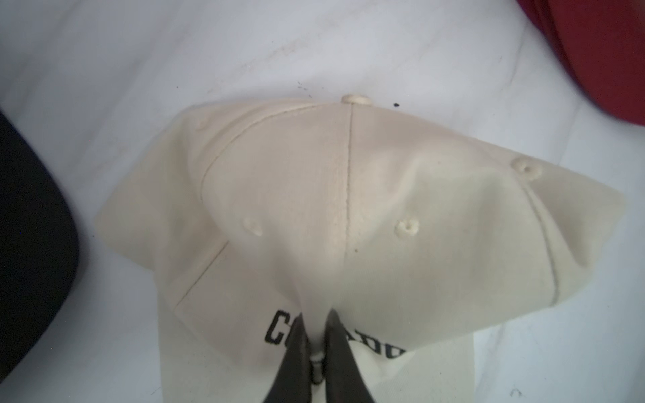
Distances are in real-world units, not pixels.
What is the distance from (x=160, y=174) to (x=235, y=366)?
107 millimetres

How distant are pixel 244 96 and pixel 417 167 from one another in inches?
4.15

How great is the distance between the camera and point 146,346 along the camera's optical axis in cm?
12.4

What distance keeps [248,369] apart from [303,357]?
0.253ft

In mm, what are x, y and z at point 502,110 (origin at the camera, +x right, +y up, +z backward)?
(114, 50, -141)

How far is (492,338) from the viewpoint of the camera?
5.30 inches

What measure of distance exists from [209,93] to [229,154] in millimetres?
64

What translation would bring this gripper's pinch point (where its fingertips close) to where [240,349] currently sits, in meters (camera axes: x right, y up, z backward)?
(-0.043, -0.028, -0.028)

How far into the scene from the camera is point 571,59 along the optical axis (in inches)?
5.31

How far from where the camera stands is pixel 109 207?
4.91 inches

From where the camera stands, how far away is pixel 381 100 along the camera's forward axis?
13.6 cm

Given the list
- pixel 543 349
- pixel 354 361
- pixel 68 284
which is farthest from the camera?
pixel 543 349

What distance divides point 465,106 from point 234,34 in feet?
0.477

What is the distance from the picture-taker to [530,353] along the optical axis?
136mm

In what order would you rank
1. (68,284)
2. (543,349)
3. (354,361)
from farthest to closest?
(543,349)
(68,284)
(354,361)

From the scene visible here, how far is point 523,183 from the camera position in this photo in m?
0.079

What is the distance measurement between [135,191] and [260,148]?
0.282ft

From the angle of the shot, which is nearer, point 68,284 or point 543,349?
point 68,284

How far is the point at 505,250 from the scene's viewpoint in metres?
0.076

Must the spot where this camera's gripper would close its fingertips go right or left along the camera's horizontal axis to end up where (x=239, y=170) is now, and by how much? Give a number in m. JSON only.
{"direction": "left", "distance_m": 0.032}

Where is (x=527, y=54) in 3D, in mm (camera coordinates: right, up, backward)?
(133, 84, -144)

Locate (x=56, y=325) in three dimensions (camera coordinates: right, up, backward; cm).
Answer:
(-14.3, -6.6, -12.2)

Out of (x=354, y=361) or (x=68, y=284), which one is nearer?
(x=354, y=361)

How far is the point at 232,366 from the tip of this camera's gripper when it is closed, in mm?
67

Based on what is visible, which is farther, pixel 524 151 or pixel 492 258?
pixel 524 151

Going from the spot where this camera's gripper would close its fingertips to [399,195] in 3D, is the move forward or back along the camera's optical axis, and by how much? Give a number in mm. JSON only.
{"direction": "back", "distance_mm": 17}

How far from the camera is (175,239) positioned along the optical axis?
0.125 metres
